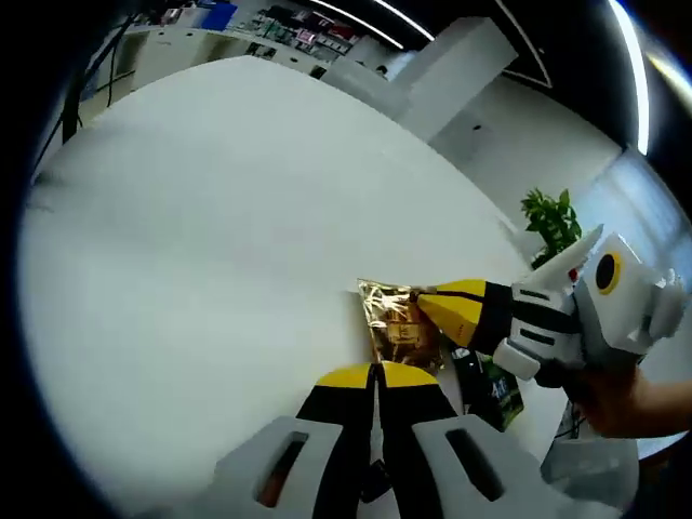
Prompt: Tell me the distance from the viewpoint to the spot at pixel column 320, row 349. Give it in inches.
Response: 4.6 in

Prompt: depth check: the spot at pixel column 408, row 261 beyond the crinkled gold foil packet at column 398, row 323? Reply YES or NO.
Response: YES

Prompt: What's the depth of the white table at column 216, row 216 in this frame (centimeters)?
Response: 12.1 cm

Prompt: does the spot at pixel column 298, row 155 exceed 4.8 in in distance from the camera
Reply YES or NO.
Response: YES

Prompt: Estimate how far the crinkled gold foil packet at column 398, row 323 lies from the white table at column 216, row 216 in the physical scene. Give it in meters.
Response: 0.138 m

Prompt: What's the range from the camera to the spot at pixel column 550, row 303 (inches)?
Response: 5.0 in

